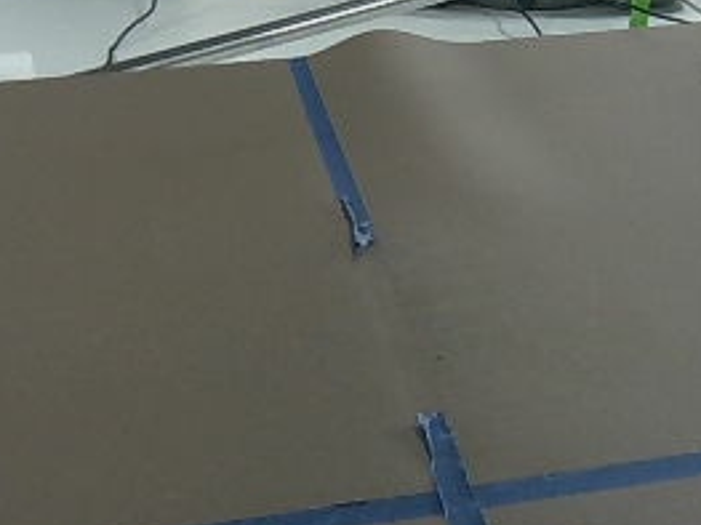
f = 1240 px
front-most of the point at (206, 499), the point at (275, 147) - The point at (206, 499).
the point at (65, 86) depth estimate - 26 inches.
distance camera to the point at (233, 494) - 14 inches.
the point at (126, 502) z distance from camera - 14 inches.
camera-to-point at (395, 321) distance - 17 inches.
